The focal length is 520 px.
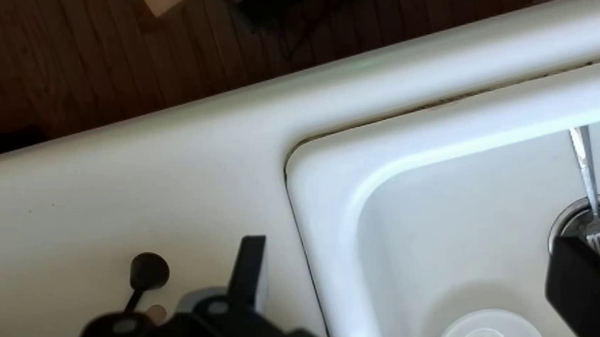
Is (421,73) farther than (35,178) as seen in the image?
No

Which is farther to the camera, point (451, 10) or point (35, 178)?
point (451, 10)

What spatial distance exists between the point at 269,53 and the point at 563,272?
1231 millimetres

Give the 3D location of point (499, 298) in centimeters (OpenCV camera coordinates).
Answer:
(25.3, 16.5, 65.0)

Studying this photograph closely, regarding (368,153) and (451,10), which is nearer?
(368,153)

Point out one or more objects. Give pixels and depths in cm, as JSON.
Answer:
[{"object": "sink", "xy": [335, 234], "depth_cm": 43.3}, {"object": "black spoon", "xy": [150, 271], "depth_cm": 46.1}, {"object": "fork", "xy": [589, 182], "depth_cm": 61.5}, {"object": "table", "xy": [64, 220], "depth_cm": 46.2}]

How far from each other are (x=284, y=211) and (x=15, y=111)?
4.008 ft

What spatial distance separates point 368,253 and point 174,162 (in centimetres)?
18.9

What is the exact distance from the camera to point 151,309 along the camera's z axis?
475mm

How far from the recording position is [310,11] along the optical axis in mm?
1302

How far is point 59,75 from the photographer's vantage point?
137.3cm

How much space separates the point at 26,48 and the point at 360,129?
123.7 cm

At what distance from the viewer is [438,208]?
62.2 cm

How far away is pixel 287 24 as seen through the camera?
4.304 ft

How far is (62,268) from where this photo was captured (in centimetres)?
47.3

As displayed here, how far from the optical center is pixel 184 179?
0.45 meters

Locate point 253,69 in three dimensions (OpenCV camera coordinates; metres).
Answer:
(-0.116, -0.249, 1.338)

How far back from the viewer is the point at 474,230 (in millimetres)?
631
